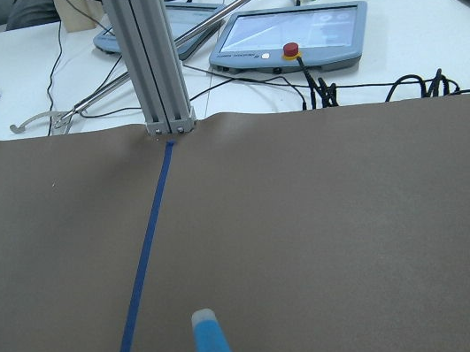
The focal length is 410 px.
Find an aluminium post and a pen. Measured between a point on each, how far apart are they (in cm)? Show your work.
Aluminium post: at (156, 65), depth ~ 50.8 cm
Pen: at (213, 348), depth ~ 17.5 cm
Gap across the image ~ 21.4 cm
Depth gap = 50.8 - 17.5 = 33.3 cm
Distance = sqrt(gap across the image**2 + depth gap**2) = sqrt(21.4**2 + 33.3**2) = 39.6 cm
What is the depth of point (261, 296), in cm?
38.8
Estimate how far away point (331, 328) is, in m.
0.353
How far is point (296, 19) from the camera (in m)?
0.884
